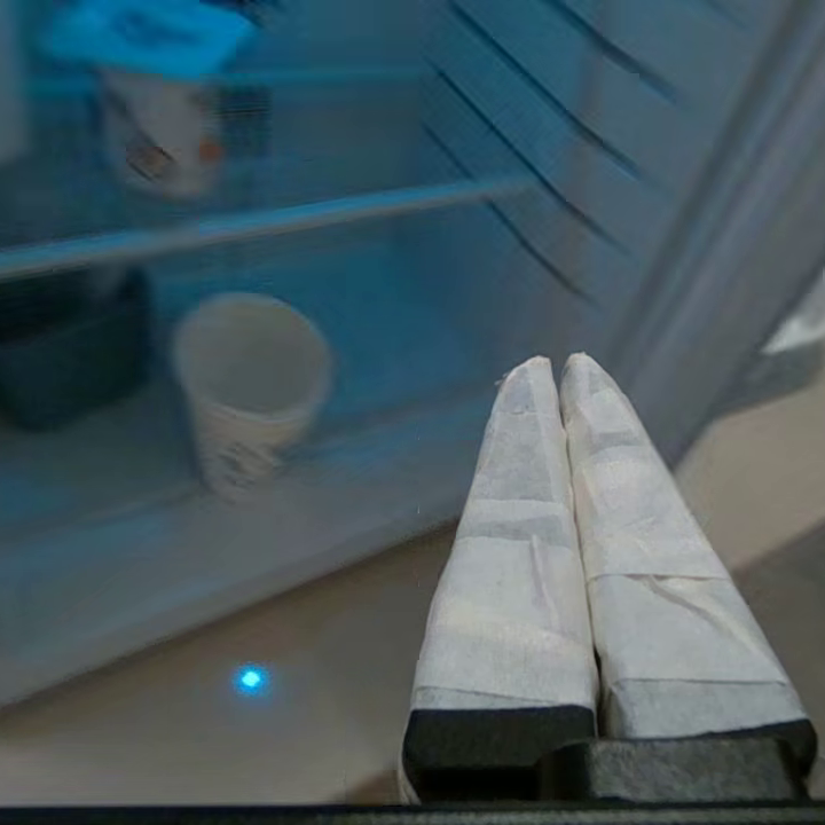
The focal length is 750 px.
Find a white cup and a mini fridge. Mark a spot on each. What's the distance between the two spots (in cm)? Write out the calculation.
White cup: at (252, 391), depth ≈ 36.5 cm
Mini fridge: at (102, 503), depth ≈ 39.4 cm
Offset across the image ≈ 10.8 cm
Depth offset = 39.4 - 36.5 = 2.9 cm
Distance = √(offset across the image² + depth offset²) = √(10.8² + 2.9²) = 11.2 cm
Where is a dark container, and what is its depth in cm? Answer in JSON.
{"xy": [45, 355], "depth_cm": 36.6}
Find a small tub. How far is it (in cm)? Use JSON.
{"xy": [160, 131], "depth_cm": 29.3}
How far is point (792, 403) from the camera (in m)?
0.712
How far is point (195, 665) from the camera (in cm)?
40.4
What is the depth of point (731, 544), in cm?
57.8
